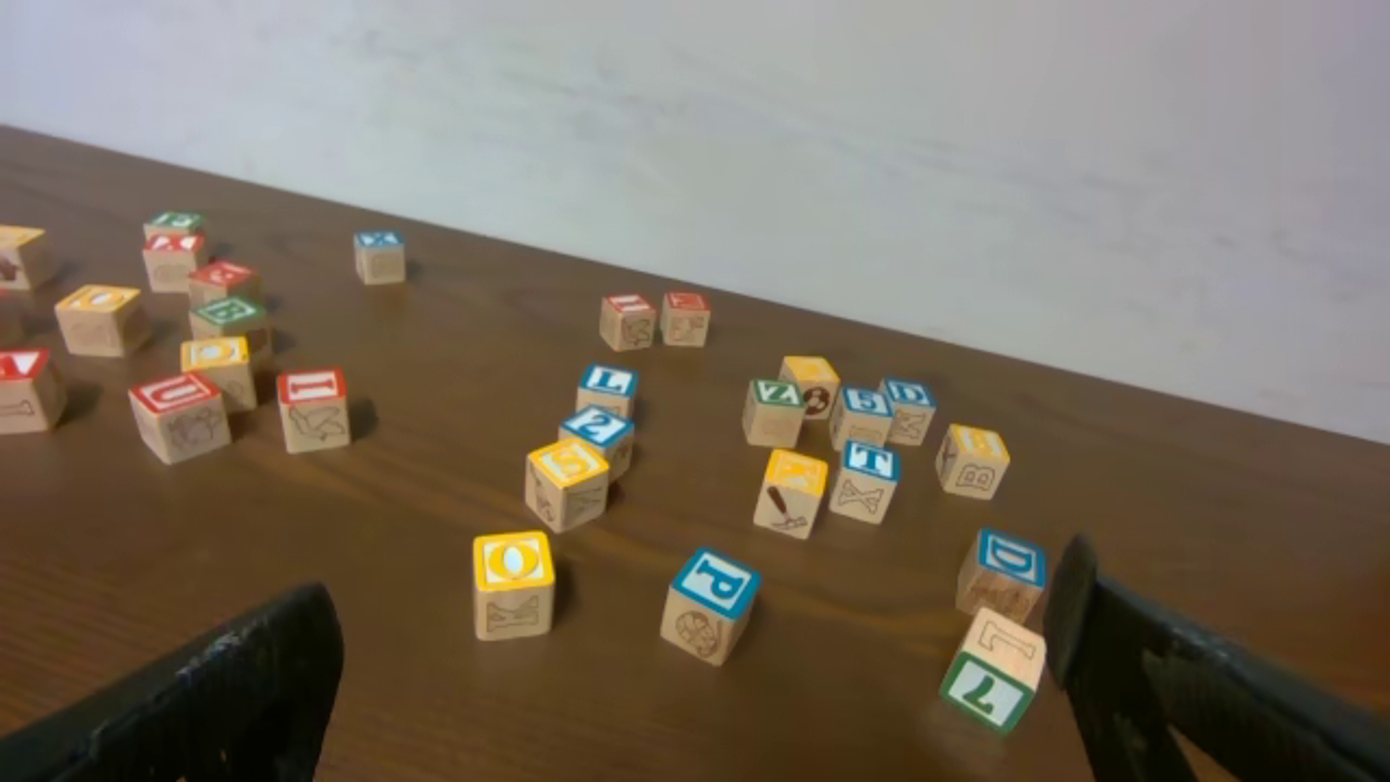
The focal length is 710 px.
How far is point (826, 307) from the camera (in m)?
0.619
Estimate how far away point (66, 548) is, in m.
0.287
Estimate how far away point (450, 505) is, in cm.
34.2
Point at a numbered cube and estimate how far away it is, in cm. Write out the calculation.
Location: (1002, 654)
Edge pixels: (975, 714), (1019, 627)
Size in the image = √((1019 - 975)² + (714 - 627)²) = 97 px
Real size ≈ 4.0 cm
Depth = focal length × real size / size in the image = 710 × 4.0 / 97 = 29.3 cm
